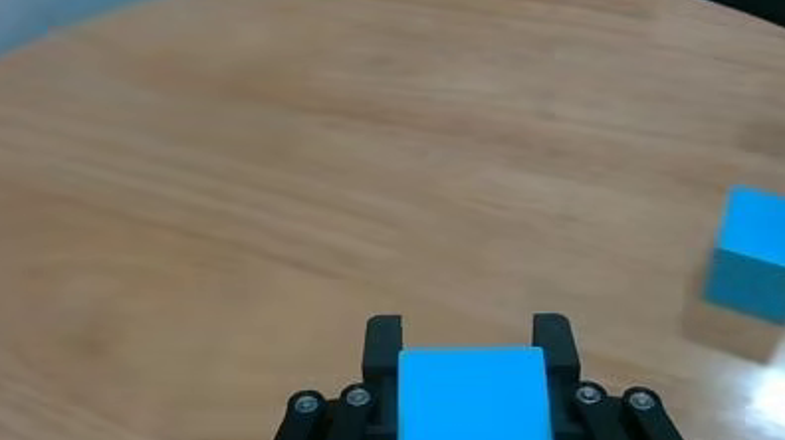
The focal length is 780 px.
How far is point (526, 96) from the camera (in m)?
0.357
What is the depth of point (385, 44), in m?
0.394
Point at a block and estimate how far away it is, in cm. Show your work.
Pixel: (770, 234)
Endpoints: (749, 314), (781, 197)
Size in the image = sqrt((781 - 749)^2 + (314 - 197)^2) = 121 px
Actual size: about 4.1 cm
Depth = focal length * actual size / size in the image = 780 * 4.1 / 121 = 26.4 cm
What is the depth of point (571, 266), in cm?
28.6
